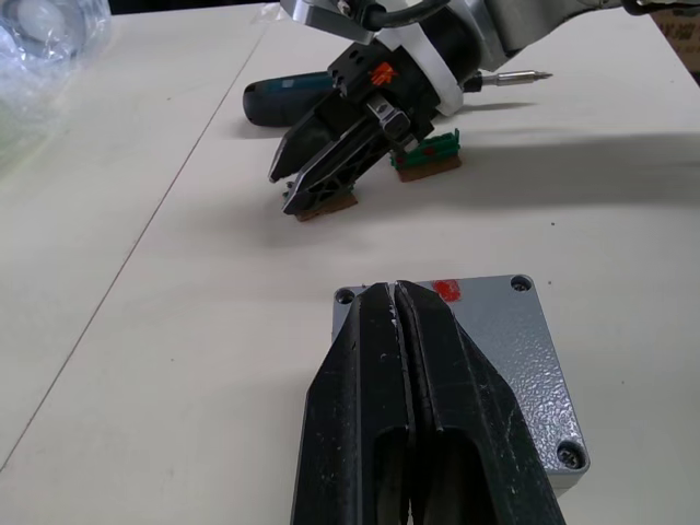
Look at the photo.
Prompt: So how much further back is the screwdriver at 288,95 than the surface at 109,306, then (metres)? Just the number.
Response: 0.073

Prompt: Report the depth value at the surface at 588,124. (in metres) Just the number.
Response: 0.307

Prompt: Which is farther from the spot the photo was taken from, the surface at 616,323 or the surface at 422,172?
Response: surface at 422,172

